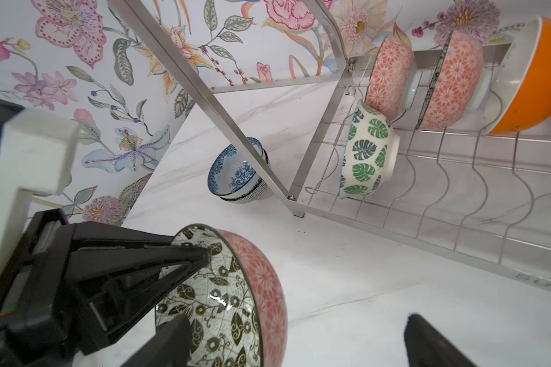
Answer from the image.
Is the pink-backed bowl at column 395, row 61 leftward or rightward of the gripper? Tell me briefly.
Right, judging by the image.

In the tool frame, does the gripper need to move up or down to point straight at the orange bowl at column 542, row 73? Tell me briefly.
It's up.

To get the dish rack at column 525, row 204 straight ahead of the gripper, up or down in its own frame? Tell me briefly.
It's down.

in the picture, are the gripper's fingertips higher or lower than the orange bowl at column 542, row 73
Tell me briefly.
The gripper's fingertips are lower in the picture.

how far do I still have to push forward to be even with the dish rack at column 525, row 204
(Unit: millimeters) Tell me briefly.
Roughly 188 mm ahead of the tips.

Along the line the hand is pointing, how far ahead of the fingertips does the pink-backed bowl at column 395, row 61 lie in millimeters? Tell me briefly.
About 272 mm along the axis.

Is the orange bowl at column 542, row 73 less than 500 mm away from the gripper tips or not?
yes

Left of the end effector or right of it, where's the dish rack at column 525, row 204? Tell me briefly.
Hmm, right.

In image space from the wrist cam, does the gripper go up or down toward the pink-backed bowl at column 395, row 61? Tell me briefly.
Move up in the image.

